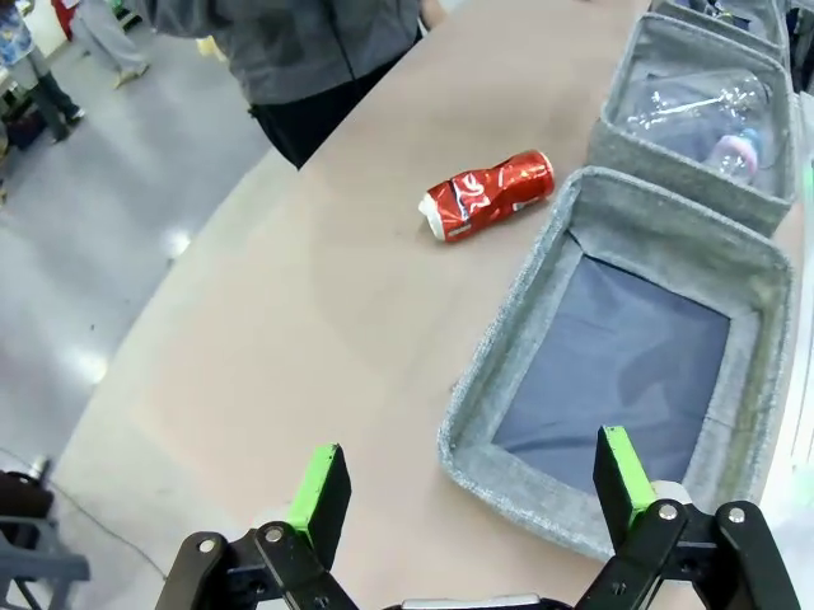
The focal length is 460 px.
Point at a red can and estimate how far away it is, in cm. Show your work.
Location: (478, 197)
Edge pixels: (477, 171), (500, 219)
Apparent size = sqrt((500 - 477)^2 + (219 - 171)^2) = 53 px
Physical size ≈ 5.2 cm
Depth = focal length * physical size / apparent size = 460 * 5.2 / 53 = 45.1 cm
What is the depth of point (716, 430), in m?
0.324
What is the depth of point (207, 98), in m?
2.323
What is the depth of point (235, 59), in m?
0.523
